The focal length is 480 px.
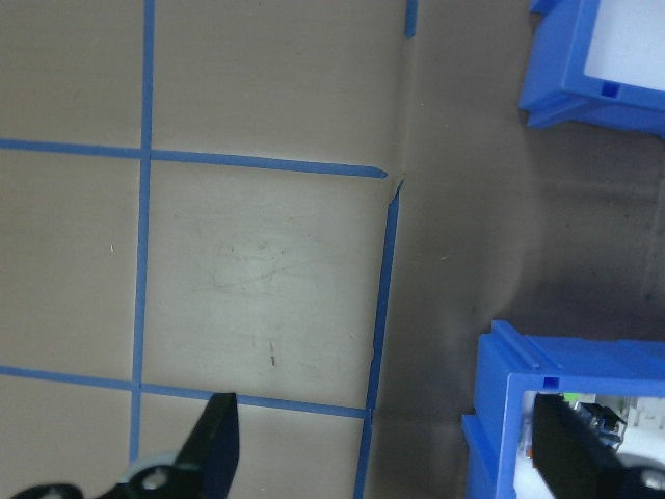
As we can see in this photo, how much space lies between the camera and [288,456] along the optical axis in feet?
1.630

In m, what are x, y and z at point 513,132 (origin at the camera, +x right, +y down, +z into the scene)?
(0.162, -0.107, 0.439)

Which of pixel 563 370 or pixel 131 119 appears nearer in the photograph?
pixel 563 370

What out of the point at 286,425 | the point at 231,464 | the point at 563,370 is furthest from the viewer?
the point at 286,425

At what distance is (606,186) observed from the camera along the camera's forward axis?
44.0 cm

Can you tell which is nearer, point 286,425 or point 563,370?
point 563,370

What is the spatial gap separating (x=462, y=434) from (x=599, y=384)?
18.3 cm

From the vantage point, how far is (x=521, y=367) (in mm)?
348

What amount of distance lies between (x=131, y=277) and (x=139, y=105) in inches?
6.64

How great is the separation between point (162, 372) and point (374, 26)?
1.303ft

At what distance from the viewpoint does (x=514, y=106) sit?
0.436 meters

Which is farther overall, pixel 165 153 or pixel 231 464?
pixel 165 153

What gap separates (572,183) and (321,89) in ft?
0.808

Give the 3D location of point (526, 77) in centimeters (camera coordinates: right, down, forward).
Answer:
(17.0, -15.4, 43.0)

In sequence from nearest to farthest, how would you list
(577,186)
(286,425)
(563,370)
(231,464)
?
1. (231,464)
2. (563,370)
3. (577,186)
4. (286,425)

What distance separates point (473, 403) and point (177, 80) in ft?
1.391

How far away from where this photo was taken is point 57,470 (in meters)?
0.519

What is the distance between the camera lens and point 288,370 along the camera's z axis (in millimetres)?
485

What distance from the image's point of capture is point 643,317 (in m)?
0.453

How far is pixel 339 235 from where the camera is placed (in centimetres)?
46.4

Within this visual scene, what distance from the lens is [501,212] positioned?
0.450m

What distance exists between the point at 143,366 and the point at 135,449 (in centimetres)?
9.4

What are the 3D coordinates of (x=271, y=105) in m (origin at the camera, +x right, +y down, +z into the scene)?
(-0.061, -0.136, 0.453)
